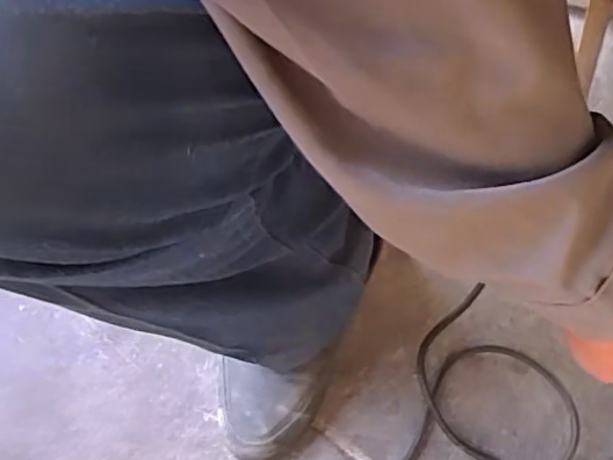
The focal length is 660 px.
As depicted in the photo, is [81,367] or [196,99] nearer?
[196,99]

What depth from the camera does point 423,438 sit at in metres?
0.586

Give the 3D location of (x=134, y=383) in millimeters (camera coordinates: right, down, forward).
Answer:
(-163, 148, 637)

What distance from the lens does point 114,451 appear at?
24.24 inches

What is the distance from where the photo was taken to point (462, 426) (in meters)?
0.584

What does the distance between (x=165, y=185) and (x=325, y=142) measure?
6.3cm

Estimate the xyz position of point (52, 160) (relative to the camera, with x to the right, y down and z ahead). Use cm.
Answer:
(-8.3, -2.2, 23.1)

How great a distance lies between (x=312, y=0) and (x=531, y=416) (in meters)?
0.477

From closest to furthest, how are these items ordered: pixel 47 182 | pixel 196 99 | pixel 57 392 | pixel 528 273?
pixel 47 182 < pixel 196 99 < pixel 528 273 < pixel 57 392

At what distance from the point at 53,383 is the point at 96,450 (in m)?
0.079

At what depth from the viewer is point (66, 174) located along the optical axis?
23.5 cm

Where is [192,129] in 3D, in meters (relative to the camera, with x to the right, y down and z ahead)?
(-0.042, -0.037, 0.260)

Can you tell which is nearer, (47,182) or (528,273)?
(47,182)

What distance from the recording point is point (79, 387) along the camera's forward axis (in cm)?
64.2

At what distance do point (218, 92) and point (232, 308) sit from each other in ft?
0.678

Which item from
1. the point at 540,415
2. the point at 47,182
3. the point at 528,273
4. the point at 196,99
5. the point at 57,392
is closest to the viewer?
the point at 47,182

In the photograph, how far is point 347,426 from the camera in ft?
1.976

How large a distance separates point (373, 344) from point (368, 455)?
10.5 centimetres

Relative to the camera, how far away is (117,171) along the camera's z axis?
245 mm

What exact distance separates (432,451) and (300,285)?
8.70 inches

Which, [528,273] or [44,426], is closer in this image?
[528,273]

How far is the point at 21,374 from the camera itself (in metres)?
0.650

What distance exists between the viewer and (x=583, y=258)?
0.322m
